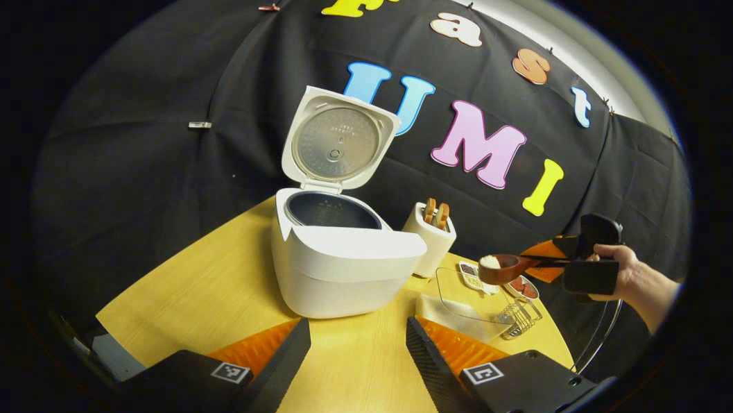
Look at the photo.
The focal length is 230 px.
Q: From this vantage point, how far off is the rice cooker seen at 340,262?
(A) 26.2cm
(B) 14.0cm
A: A
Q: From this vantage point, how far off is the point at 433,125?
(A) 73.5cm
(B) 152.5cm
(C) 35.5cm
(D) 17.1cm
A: A
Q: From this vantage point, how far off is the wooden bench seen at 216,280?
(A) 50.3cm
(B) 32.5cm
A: B
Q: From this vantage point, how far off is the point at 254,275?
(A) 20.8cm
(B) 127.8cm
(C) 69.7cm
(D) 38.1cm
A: D
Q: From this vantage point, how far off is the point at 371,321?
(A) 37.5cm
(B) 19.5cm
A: A
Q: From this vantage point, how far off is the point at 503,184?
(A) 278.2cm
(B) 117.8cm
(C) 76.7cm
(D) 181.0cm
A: C
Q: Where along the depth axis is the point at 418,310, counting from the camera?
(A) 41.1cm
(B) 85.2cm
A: A
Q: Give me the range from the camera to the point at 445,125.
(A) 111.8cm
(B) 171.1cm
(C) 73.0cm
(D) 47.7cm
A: C
